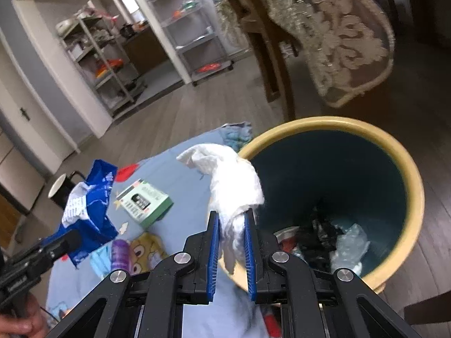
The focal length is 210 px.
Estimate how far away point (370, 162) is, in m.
0.258
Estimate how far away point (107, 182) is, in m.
0.221
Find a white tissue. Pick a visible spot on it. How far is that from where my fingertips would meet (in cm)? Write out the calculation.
Where the fingertips would meet: at (234, 223), depth ≈ 12.9 cm
White tissue: at (236, 192), depth ≈ 13.3 cm
Forward = object depth - fingertip depth = 13.3 - 12.9 = 0.4 cm
Right of the fingertips ≈ 0.1 cm
Down from the fingertips ≈ -2.0 cm
Distance = √(forward² + right² + down²) = √(0.4² + 0.1² + (-2.0)²) = 2.0 cm
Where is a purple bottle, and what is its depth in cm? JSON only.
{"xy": [120, 247], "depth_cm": 29.6}
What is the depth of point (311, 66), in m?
0.282
